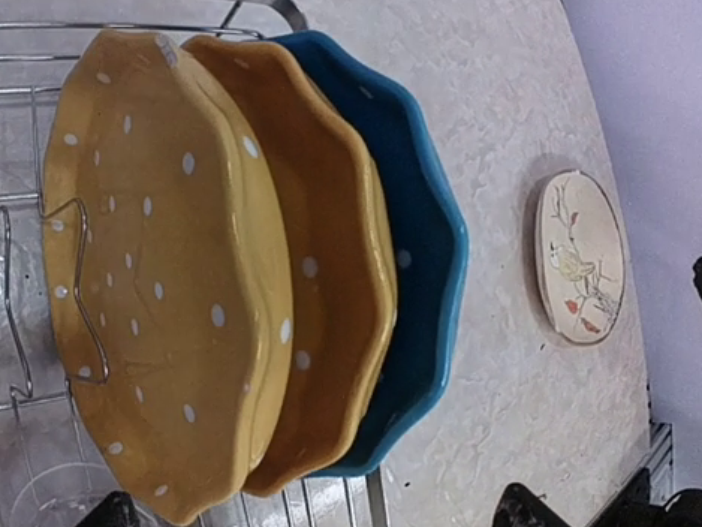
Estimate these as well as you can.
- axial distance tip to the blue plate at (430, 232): 9.1 cm.
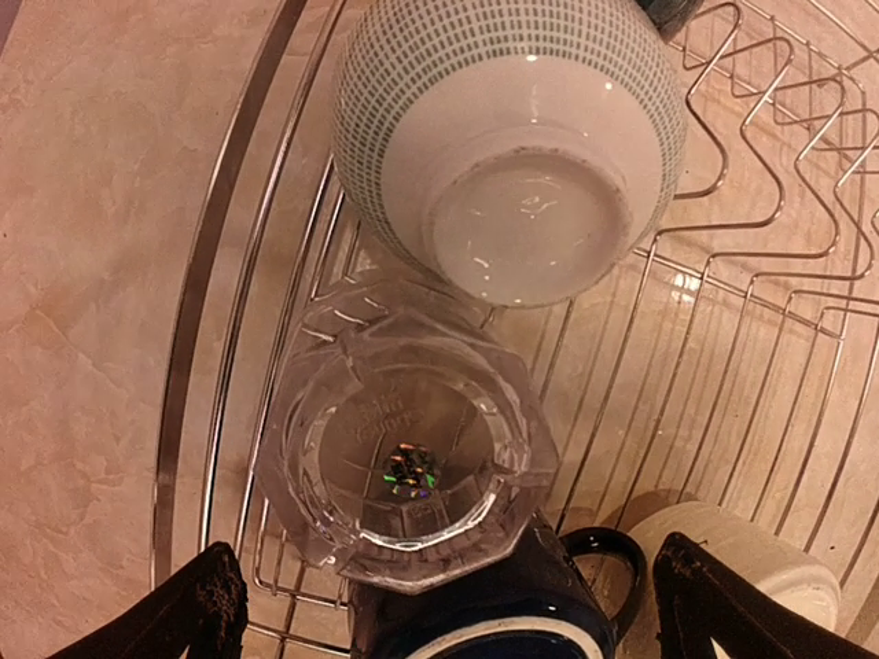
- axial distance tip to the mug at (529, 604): 0.7 cm.
